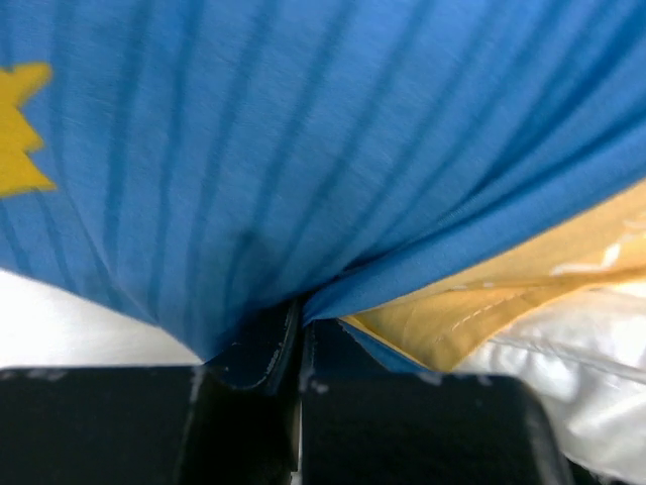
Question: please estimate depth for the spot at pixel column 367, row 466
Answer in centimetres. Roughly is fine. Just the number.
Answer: 3

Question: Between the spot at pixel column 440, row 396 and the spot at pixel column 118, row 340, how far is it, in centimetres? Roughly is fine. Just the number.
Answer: 29

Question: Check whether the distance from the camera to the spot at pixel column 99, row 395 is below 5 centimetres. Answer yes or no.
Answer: yes

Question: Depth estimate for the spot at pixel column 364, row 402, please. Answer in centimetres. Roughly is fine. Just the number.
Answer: 3

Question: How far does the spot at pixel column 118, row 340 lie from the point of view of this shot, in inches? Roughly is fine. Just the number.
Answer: 11

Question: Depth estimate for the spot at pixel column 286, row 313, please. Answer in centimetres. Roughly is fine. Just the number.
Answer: 11

